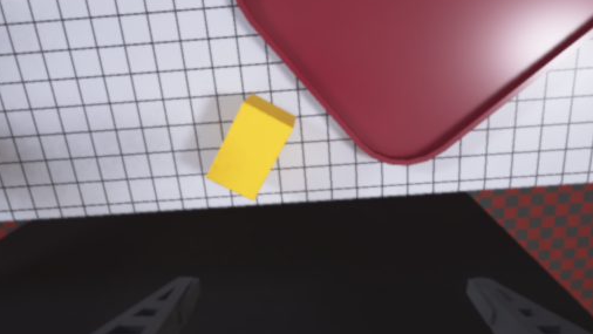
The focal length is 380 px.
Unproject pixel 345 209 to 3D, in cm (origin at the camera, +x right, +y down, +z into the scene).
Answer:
(10.6, 9.0, 81.2)

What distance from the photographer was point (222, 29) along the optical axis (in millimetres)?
268

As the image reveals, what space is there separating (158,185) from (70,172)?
2.74 inches

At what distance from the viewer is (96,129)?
295 millimetres

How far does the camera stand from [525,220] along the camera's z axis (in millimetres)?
1228

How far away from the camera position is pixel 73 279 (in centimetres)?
65.1

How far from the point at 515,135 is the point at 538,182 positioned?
45 millimetres

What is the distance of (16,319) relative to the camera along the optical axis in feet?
1.854

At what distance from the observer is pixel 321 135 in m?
0.288

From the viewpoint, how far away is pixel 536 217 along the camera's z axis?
4.011 ft

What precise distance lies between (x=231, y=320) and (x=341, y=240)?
25.1cm

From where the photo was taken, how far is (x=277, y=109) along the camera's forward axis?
27.2cm

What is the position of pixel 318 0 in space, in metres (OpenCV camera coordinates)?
(0.015, -0.114, 0.256)
